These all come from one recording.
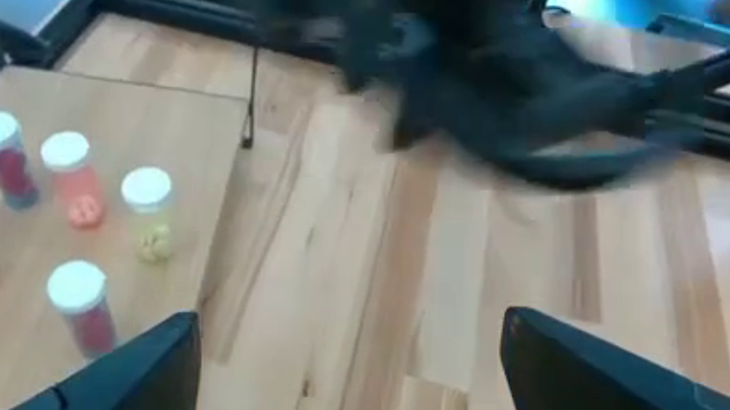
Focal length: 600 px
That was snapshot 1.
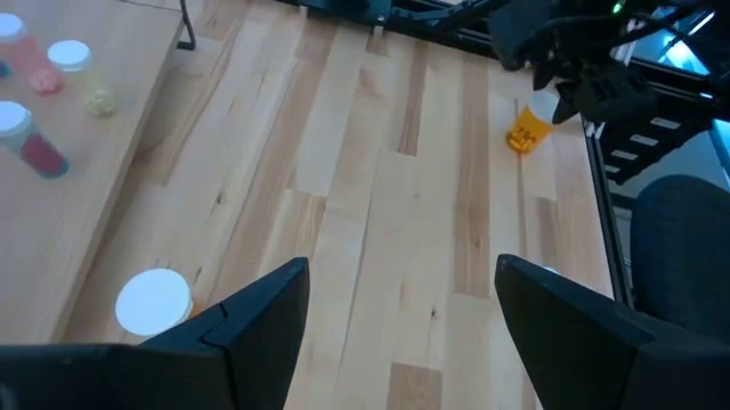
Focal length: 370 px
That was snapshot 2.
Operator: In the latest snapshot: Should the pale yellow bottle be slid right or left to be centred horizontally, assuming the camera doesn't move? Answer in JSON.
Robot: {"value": "right"}
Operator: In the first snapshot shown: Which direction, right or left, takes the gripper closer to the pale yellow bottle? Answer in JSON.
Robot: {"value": "left"}
